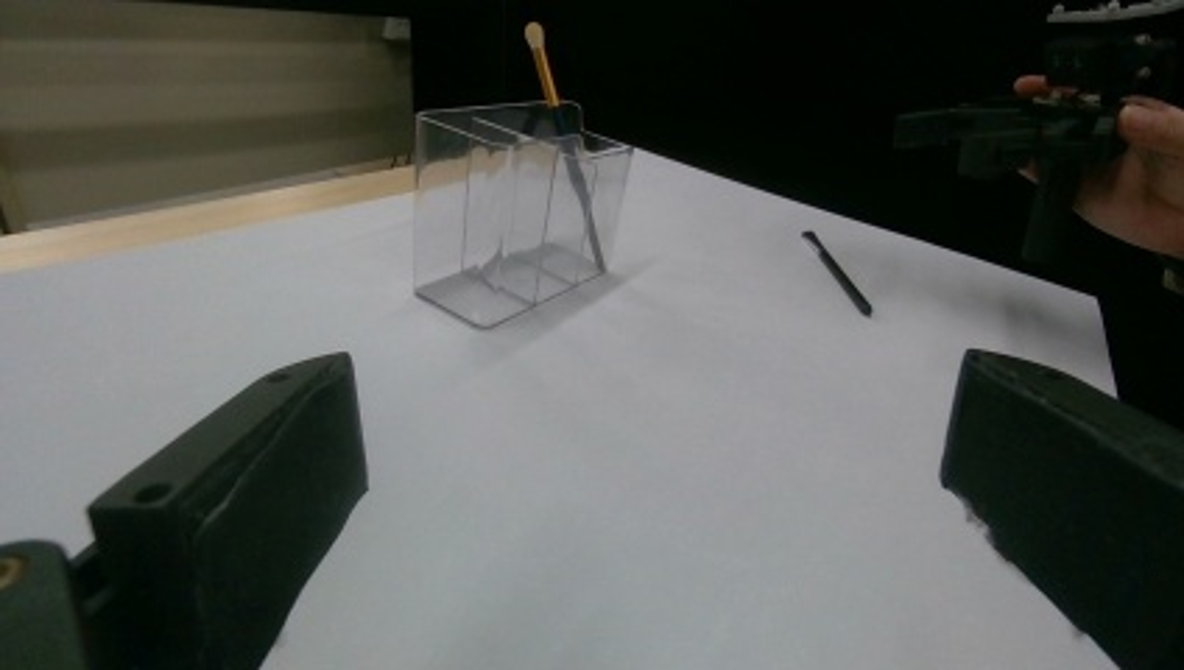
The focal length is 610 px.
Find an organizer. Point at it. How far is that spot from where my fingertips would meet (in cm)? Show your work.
Where the fingertips would meet: pixel (648, 370), depth ≈ 11.2 cm
Organizer: pixel (520, 174), depth ≈ 28.9 cm
Ahead = object depth - fingertip depth = 28.9 - 11.2 = 17.7 cm
Right of the fingertips ≈ -4.4 cm
Down from the fingertips ≈ -8.3 cm
Straight-line distance = √(ahead² + right² + down²) = √(17.7² + (-4.4)² + (-8.3)²) = 20.0 cm
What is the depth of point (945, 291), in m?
0.493
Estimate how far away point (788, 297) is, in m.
0.433
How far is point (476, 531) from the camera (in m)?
0.215
